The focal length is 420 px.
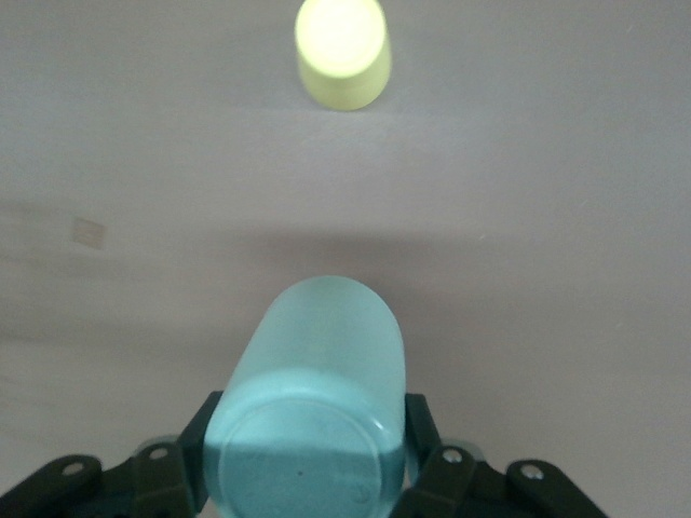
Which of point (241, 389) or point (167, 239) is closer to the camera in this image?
point (241, 389)

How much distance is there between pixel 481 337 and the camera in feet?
1.267

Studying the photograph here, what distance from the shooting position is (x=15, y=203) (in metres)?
0.373

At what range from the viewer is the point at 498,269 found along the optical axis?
0.373 metres

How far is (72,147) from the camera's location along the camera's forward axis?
0.361 metres

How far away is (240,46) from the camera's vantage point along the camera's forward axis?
34.2cm

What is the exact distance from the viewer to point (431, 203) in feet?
1.190

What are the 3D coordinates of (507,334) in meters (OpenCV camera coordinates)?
(0.147, 0.068, 0.385)

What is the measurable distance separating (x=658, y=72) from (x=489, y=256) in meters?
0.198

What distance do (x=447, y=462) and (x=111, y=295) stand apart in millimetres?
373

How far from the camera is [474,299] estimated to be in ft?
1.243

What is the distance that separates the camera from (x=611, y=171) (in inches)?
13.88

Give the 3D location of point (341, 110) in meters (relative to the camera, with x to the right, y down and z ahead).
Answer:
(-0.006, -0.126, 0.350)

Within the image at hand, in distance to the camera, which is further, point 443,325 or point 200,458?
point 443,325

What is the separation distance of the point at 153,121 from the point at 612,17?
1.262 ft

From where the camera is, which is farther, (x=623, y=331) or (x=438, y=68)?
(x=623, y=331)

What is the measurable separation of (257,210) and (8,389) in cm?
31.3
